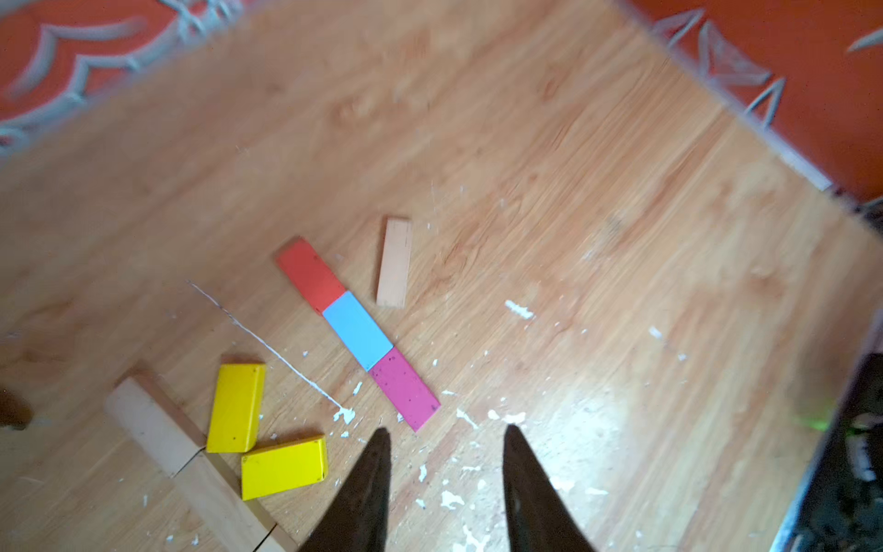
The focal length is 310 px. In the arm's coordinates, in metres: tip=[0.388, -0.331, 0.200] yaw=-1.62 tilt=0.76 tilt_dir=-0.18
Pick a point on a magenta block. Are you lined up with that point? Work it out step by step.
Magenta block: at (393, 374)
Going straight down, the gripper lands at: (421, 392)
Offset right in the picture ~ -0.024 m
Offset up in the picture ~ 0.013 m
Picture right, in the arm's axes = (cos(yaw), sin(yaw)) = (cos(-1.62), sin(-1.62)) = (-0.049, -0.999)
Picture up, in the arm's axes = (-sin(yaw), cos(yaw)) = (0.999, -0.049)
Move = offset right * picture right + offset up * picture up = -0.024 * (-0.049, -0.999) + 0.013 * (0.999, -0.049) = (0.014, 0.023) m
New position = tip + move = (0.388, -0.331) + (0.014, 0.023) = (0.402, -0.308) m
Distance to move = sqrt(0.014**2 + 0.023**2) = 0.027 m
Lined up (within 0.02 m)? 0.027 >= 0.02, so no
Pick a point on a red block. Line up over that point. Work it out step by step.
Red block: at (299, 259)
Going straight down, the gripper lands at: (421, 392)
Offset right in the picture ~ -0.109 m
Offset up in the picture ~ 0.103 m
Picture right, in the arm's axes = (cos(yaw), sin(yaw)) = (cos(-1.62), sin(-1.62)) = (-0.049, -0.999)
Picture up, in the arm's axes = (-sin(yaw), cos(yaw)) = (0.999, -0.049)
Move = offset right * picture right + offset up * picture up = -0.109 * (-0.049, -0.999) + 0.103 * (0.999, -0.049) = (0.108, 0.104) m
New position = tip + move = (0.388, -0.331) + (0.108, 0.104) = (0.496, -0.227) m
Distance to move = sqrt(0.108**2 + 0.104**2) = 0.150 m
Lined up already (within 0.02 m)? 0.150 >= 0.02, so no
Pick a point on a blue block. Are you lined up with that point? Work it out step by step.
Blue block: at (347, 317)
Going straight down, the gripper lands at: (421, 392)
Offset right in the picture ~ -0.064 m
Offset up in the picture ~ 0.056 m
Picture right, in the arm's axes = (cos(yaw), sin(yaw)) = (cos(-1.62), sin(-1.62)) = (-0.049, -0.999)
Picture up, in the arm's axes = (-sin(yaw), cos(yaw)) = (0.999, -0.049)
Move = offset right * picture right + offset up * picture up = -0.064 * (-0.049, -0.999) + 0.056 * (0.999, -0.049) = (0.059, 0.061) m
New position = tip + move = (0.388, -0.331) + (0.059, 0.061) = (0.447, -0.270) m
Distance to move = sqrt(0.059**2 + 0.061**2) = 0.085 m
Lined up (within 0.02 m)? 0.085 >= 0.02, so no
